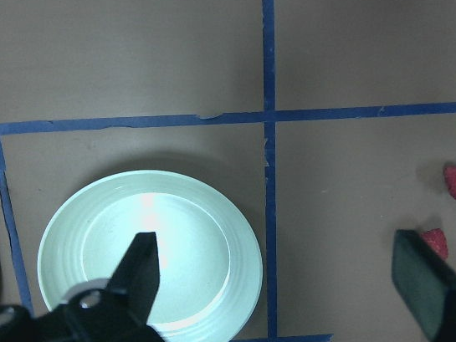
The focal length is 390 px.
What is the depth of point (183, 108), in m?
0.34
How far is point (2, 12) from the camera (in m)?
0.31
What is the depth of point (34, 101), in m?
0.33
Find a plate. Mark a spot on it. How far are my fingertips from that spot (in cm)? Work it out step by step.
Where the fingertips would meet: pixel (274, 241), depth ≈ 15.9 cm
Plate: pixel (209, 252), depth ≈ 36.6 cm
Forward = object depth − fingertip depth = 36.6 − 15.9 = 20.7 cm
Right of the fingertips ≈ -4.6 cm
Down from the fingertips ≈ 6.0 cm
Total distance = √(forward² + right² + down²) = √(20.7² + (-4.6)² + 6.0²) = 22.0 cm
